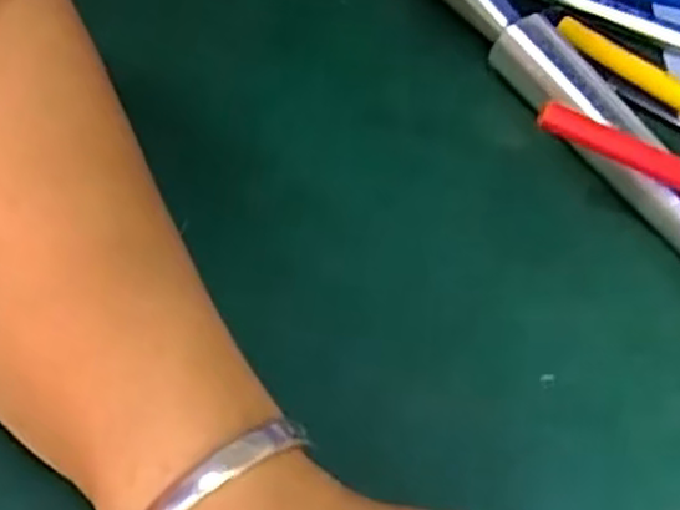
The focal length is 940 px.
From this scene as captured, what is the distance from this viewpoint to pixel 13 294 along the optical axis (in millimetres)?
214

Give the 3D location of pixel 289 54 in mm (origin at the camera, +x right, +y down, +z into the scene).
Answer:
(-20, -75, 349)

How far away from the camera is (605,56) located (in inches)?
13.65

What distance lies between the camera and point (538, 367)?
0.921 feet

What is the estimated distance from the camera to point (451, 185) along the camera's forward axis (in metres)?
0.31

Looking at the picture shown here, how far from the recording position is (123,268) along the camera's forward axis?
0.734 feet

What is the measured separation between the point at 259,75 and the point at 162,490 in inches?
7.30

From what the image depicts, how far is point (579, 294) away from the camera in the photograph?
0.971ft

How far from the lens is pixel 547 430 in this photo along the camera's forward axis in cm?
27.1

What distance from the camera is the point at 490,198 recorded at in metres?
0.31

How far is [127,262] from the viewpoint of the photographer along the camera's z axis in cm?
22.6

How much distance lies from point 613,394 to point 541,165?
8.3 cm

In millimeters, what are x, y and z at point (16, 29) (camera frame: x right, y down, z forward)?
(-89, -62, 248)

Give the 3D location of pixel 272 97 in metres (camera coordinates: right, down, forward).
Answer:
(-0.025, -0.057, 0.337)
